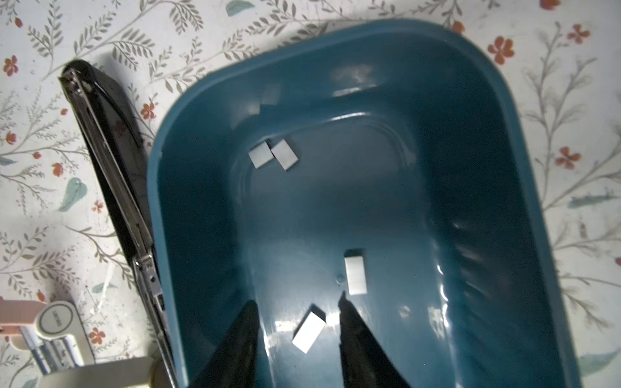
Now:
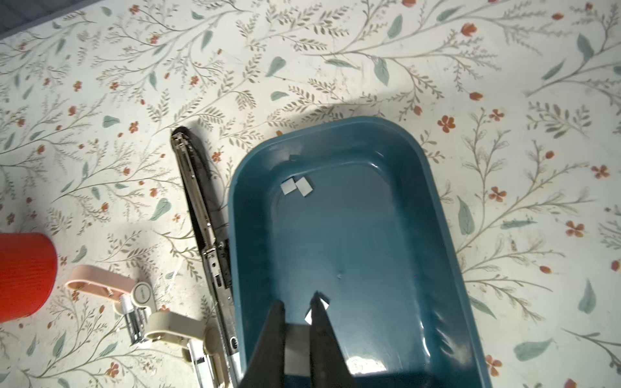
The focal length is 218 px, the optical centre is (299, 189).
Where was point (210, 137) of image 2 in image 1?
[135, 81]
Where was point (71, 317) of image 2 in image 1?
out of view
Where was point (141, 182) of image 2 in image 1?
[36, 155]
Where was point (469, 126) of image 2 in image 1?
[535, 53]
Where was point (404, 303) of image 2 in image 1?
[429, 313]
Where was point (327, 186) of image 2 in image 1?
[318, 154]
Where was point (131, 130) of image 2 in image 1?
[8, 71]
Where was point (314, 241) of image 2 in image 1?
[302, 234]
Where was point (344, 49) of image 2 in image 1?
out of view
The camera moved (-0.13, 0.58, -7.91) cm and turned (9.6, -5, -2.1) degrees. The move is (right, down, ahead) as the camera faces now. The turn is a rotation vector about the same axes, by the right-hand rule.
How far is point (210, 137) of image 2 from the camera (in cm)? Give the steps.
In image 1: (135, 81)
Lens distortion: small, but non-square pixels can throw off triangulation
Estimated depth ≈ 28.1 cm
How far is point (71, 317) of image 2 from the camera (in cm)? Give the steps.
In image 1: out of view, so can't triangulate
Estimated depth ≈ 27.9 cm
